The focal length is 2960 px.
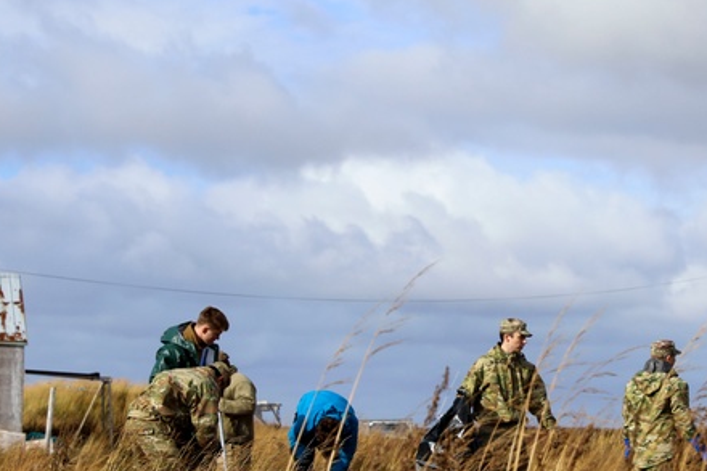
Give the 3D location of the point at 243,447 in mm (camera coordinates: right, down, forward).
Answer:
(-592, 1143, 15979)

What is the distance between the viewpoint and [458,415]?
46.1 feet

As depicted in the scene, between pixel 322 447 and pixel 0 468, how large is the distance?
11233 mm

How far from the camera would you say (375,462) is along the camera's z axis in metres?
11.9

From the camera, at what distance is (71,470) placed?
18.6 meters

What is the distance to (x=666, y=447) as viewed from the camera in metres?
18.3

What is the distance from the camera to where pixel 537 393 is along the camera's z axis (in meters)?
9.63

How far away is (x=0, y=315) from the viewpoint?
58119 mm

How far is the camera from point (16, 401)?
190 feet

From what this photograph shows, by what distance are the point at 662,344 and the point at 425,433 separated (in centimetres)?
923

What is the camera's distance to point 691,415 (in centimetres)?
1254

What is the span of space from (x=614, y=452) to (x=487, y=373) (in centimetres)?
555

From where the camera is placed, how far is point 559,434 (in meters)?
9.65

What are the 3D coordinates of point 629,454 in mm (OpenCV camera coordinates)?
(979, 777, 10479)

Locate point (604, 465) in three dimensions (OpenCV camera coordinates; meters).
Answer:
(0.83, 0.76, 9.73)
